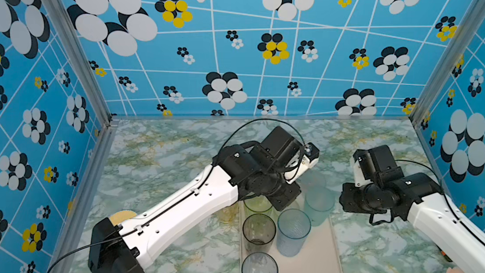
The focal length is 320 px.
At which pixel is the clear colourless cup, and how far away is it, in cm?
(312, 178), 97.7 cm
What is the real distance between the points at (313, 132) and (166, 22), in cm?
62.2
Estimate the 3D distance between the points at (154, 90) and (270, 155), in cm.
74.8
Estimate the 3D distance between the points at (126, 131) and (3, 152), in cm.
46.9
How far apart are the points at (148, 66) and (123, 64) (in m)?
0.08
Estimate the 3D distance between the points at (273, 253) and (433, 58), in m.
0.81
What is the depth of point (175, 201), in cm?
48.2
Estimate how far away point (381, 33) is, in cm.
100.6
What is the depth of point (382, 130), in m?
1.19
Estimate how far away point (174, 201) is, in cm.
48.3
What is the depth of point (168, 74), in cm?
113.4
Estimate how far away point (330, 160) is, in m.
1.11
